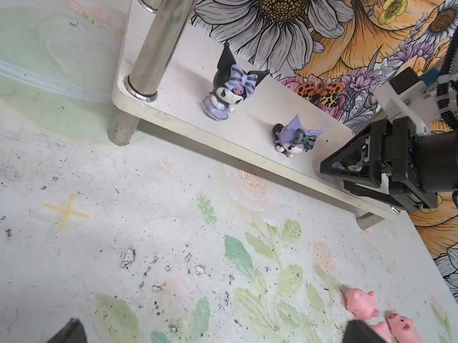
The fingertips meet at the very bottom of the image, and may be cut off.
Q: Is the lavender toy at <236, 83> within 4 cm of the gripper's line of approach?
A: Nope.
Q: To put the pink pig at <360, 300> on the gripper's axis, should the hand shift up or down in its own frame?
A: Down.
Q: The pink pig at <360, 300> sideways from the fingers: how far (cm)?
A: Right 18.9 cm.
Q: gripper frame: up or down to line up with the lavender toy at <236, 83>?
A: Up.
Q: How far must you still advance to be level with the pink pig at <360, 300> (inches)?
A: 7.2 in.
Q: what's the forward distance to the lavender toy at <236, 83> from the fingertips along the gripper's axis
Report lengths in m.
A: 0.196 m.
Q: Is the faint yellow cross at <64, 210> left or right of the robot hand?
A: Left.
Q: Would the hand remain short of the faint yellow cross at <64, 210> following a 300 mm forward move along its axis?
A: Nope.
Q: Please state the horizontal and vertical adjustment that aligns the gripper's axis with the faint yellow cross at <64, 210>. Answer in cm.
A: Left 12.0 cm; down 2.4 cm.
